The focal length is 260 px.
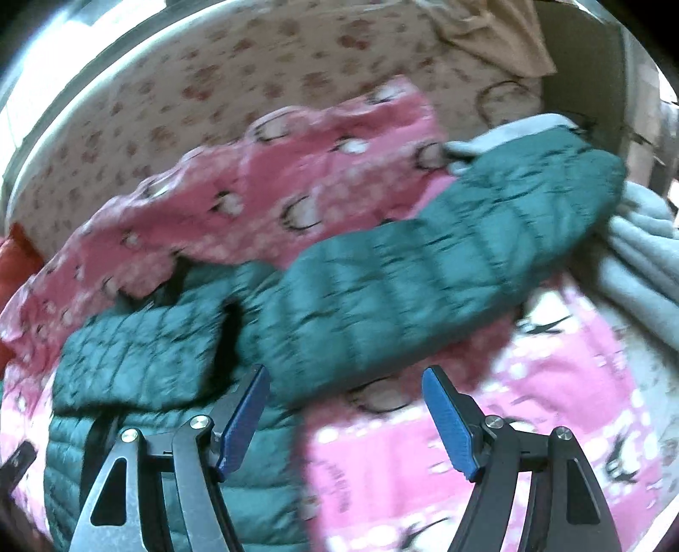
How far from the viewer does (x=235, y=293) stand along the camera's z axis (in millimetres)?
295

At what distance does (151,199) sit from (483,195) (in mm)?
409

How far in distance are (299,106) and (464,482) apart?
1.541 feet

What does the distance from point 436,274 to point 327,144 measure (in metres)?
0.23

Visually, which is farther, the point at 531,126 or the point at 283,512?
the point at 531,126

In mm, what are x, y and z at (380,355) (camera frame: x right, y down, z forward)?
(28, 39, 188)

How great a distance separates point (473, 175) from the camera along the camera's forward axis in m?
0.22

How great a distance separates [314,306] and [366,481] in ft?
0.48

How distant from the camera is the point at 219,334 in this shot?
23.4cm

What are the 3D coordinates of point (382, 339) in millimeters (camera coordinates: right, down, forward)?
(30, 29, 190)

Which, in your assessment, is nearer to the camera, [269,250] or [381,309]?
[381,309]

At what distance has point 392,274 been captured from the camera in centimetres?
22.6

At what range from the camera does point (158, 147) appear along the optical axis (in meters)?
0.28

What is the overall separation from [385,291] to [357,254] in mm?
55

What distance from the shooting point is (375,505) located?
0.15 metres

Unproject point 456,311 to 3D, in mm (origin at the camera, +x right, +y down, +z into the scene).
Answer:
(88, 8, 188)

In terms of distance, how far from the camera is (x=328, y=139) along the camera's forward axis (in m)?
0.31

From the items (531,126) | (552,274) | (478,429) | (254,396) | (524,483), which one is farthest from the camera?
(531,126)

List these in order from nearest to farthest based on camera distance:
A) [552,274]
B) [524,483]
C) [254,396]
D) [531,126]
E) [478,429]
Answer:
[478,429] < [254,396] < [524,483] < [552,274] < [531,126]

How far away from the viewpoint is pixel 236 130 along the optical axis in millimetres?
309

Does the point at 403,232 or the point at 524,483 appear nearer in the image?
the point at 524,483

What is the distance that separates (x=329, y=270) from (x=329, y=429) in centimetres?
14.0

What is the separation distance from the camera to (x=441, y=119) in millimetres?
309
